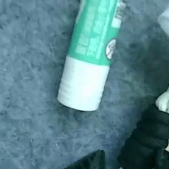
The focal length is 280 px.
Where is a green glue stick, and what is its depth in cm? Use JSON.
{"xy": [98, 32], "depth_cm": 11.7}
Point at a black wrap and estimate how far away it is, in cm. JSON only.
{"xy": [145, 138], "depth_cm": 12.4}
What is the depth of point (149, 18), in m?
0.133
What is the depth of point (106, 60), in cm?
12.4
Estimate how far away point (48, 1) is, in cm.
13.3
